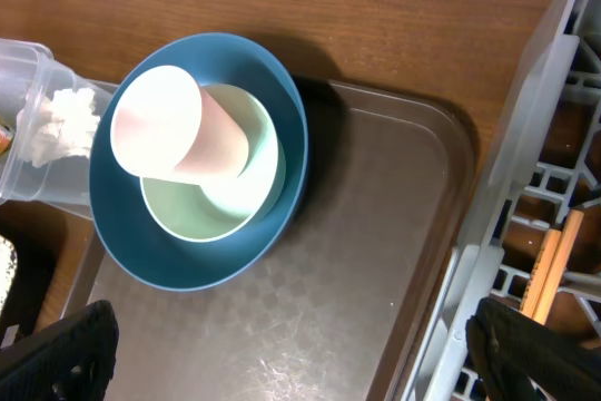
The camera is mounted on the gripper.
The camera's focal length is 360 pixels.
the pink cup grip opening (centimetres) = 9
the pale green bowl depth value (centimetres) = 30
d(the pink cup near (177, 139), the brown tray near (302, 332)) (centimetres) = 17
